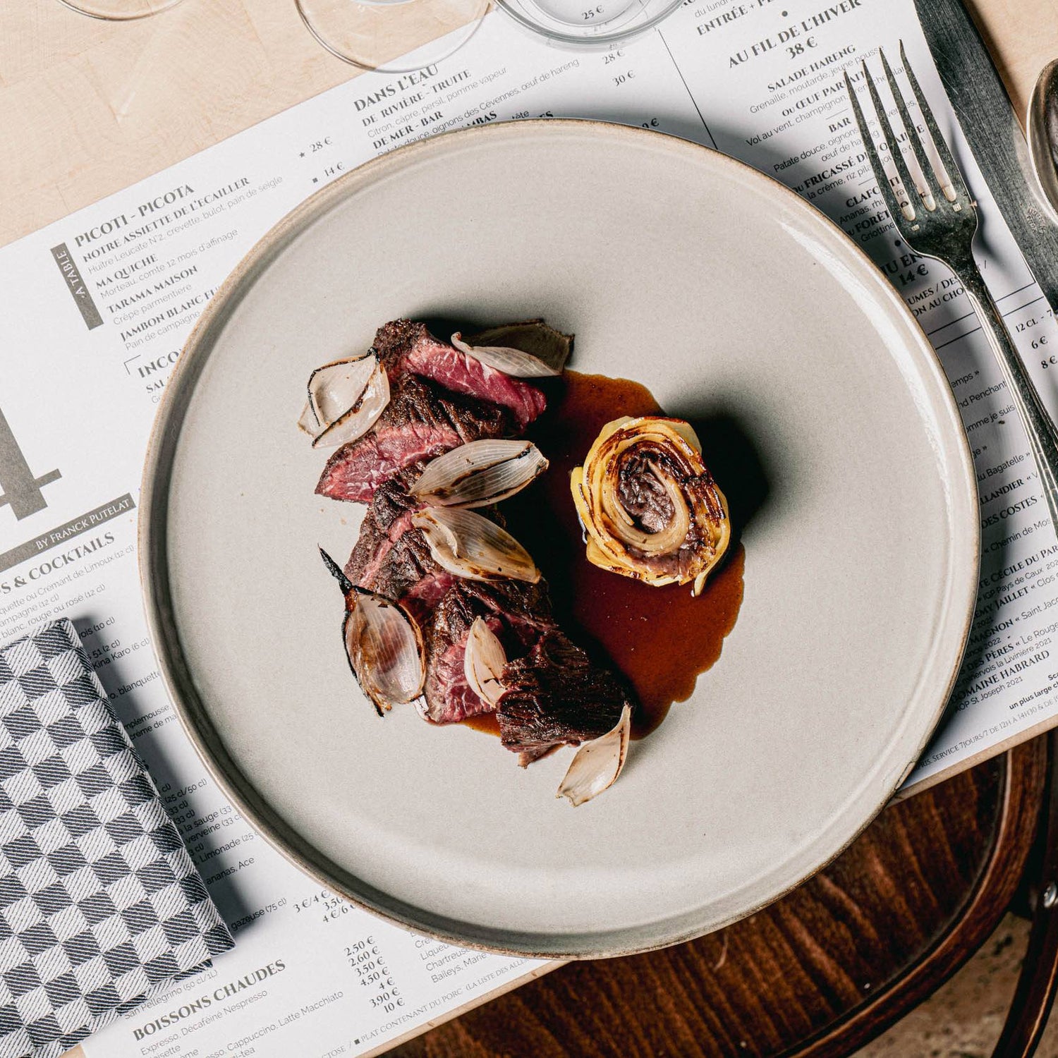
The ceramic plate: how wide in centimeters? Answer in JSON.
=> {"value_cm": 27.0}
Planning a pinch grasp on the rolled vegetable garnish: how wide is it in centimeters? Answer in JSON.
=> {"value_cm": 4.2}
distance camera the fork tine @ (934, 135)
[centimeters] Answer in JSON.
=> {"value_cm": 36.7}
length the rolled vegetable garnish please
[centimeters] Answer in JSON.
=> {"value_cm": 6.0}
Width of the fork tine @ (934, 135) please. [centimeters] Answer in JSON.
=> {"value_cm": 0.4}
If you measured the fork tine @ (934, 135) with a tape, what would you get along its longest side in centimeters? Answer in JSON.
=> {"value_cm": 5.3}
